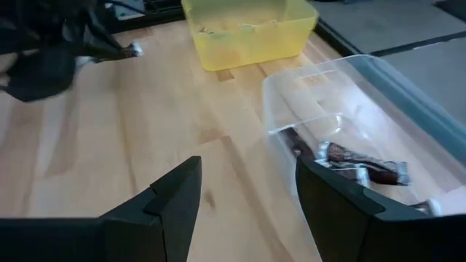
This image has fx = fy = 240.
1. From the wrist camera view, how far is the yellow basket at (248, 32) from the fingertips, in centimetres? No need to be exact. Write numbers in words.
twenty-seven centimetres
